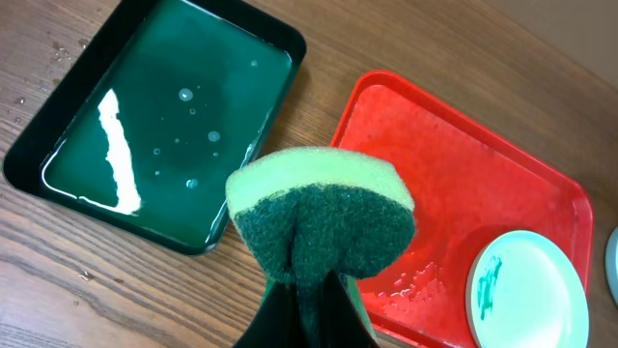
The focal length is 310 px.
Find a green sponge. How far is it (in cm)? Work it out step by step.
Location: (321, 204)
Opposite edges: (266, 274), (404, 187)
Apparent size = sqrt((404 - 266)^2 + (274 - 187)^2) = 163 px
Physical size ≈ 4.3 cm
Distance = focal length * physical size / apparent size = 310 * 4.3 / 163 = 8.2 cm
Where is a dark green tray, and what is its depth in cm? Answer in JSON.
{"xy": [151, 122], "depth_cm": 32.4}
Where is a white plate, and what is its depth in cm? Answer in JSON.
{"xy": [526, 305], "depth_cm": 40.0}
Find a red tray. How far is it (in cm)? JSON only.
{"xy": [486, 191], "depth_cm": 42.4}
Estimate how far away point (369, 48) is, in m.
0.427
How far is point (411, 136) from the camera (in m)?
0.410
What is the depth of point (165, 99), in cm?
33.3
